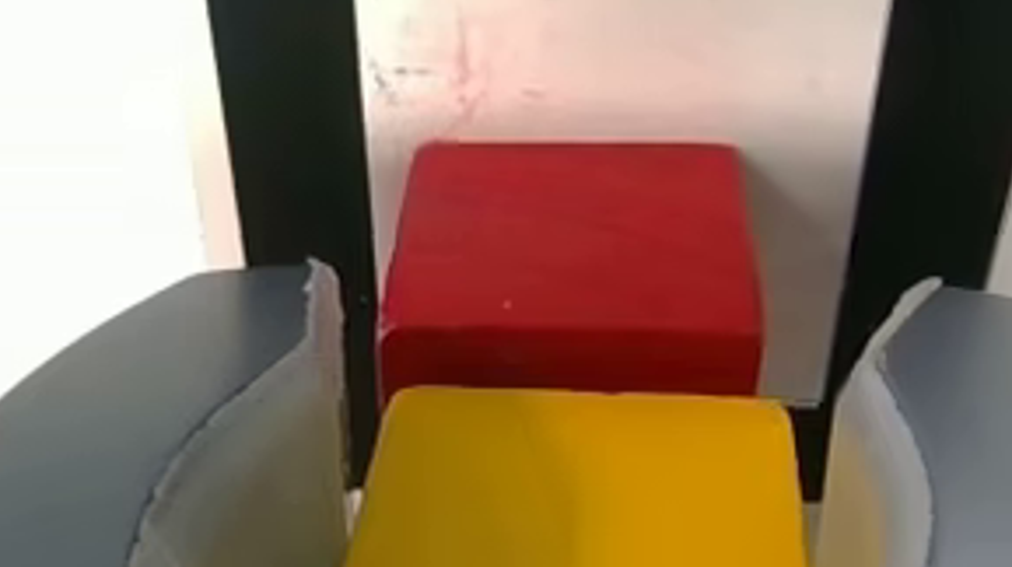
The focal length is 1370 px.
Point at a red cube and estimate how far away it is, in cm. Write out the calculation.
Position in the image: (576, 267)
Edges: (390, 269), (758, 269)
Apparent size = 758 - 390 = 368 px
Real size ≈ 4.0 cm
Distance = focal length · real size / apparent size = 1370 · 4.0 / 368 = 14.9 cm
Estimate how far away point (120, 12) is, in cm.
16.7
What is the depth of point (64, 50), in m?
0.171
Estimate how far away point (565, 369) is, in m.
0.143
